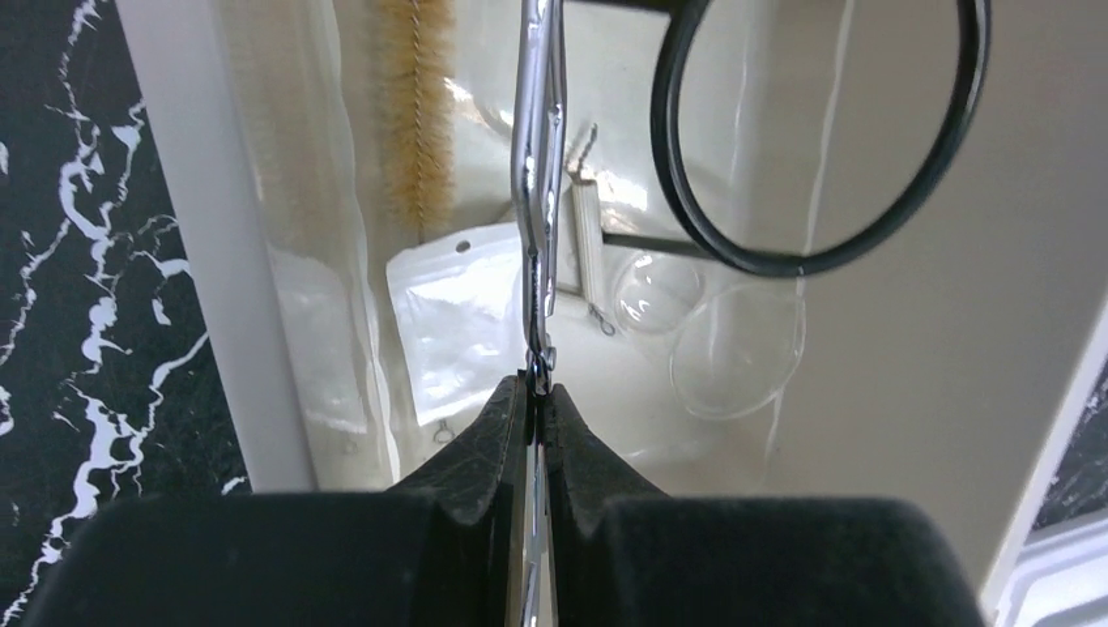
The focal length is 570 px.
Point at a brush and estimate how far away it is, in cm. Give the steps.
Position in the image: (413, 157)
Edge pixels: (384, 121), (450, 121)
Size in pixels = 450 - 384 = 66 px
Real size ~ 2.4 cm
Distance = focal length * real size / size in pixels = 570 * 2.4 / 66 = 20.7 cm
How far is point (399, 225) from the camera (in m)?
0.228
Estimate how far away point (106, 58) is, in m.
0.186
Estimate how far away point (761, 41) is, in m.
0.235
